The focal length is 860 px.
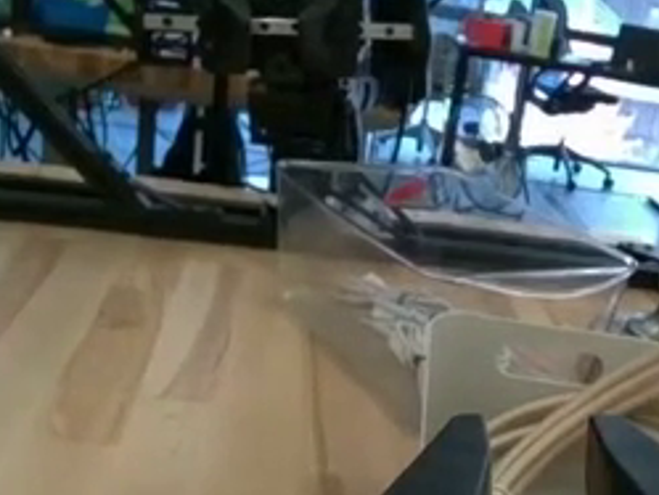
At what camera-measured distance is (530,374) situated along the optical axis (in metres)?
0.446

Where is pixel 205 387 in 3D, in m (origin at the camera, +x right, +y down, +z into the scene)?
(-0.069, 0.082, 0.510)

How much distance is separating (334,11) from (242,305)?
21.3 cm

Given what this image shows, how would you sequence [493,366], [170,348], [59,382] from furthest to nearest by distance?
1. [170,348]
2. [59,382]
3. [493,366]

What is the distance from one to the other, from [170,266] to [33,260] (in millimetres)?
95

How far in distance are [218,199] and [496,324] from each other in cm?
41.9

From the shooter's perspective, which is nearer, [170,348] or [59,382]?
[59,382]

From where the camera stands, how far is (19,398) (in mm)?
477

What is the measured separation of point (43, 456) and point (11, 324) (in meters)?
0.155

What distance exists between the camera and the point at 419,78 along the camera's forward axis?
612 mm

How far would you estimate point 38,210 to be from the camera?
0.750 meters

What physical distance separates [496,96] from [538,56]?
0.506m

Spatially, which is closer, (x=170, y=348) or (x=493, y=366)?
(x=493, y=366)

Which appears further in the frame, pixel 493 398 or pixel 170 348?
pixel 170 348

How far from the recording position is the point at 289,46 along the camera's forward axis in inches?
22.43

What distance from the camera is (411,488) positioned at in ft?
0.274

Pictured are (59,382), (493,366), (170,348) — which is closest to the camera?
(493,366)

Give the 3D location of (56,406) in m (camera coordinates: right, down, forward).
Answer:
(-0.139, 0.084, 0.472)

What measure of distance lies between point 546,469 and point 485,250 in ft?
1.360

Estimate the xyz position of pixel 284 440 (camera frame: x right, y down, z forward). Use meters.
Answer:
(-0.022, 0.103, 0.460)

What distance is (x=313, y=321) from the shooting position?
2.029ft

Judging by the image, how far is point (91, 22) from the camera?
195.1 centimetres

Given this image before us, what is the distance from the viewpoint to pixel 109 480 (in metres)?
0.413
